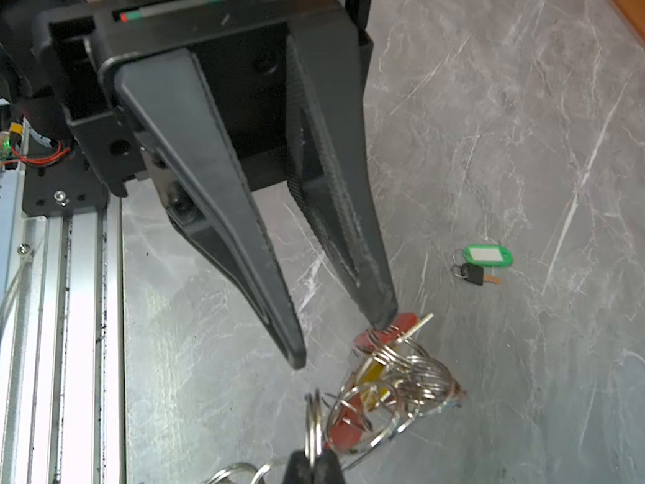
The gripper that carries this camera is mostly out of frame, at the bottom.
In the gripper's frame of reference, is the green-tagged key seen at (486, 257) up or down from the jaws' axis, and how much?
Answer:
11.8 centimetres down
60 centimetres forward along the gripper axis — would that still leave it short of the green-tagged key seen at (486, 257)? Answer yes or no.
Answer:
no
